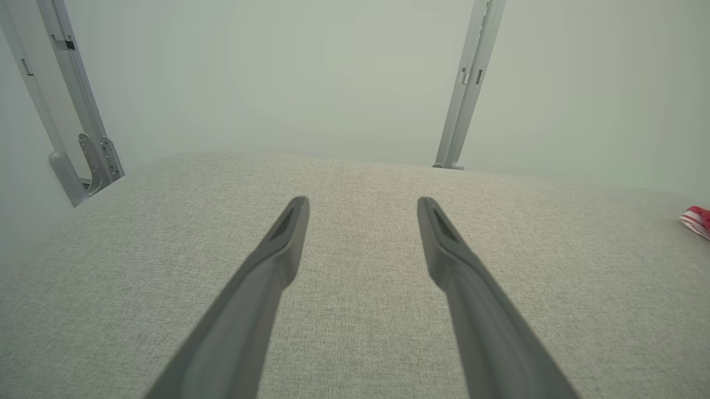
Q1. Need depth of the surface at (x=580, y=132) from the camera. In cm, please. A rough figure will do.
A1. Roughly 72 centimetres.

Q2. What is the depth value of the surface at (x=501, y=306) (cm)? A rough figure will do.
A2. Roughly 7 centimetres.

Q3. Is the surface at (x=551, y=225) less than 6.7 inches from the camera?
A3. No.

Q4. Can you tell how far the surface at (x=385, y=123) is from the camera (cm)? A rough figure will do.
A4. Roughly 70 centimetres.

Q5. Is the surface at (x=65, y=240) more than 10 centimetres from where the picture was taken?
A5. Yes.

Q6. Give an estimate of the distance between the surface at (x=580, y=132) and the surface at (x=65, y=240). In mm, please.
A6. Roughly 1031 millimetres.

